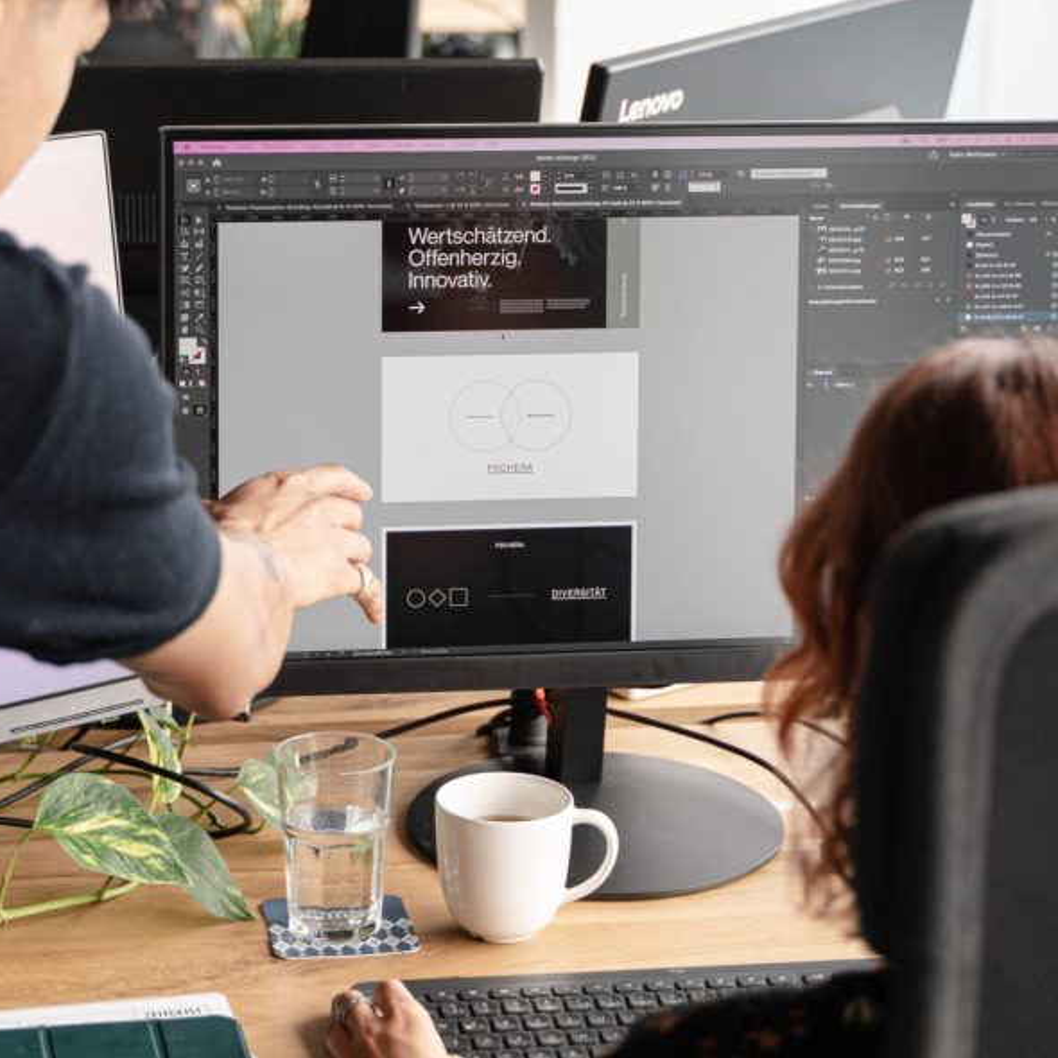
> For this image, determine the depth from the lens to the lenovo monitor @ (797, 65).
Approximately 263.5 centimeters.
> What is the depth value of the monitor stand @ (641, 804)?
Approximately 239.8 centimeters.
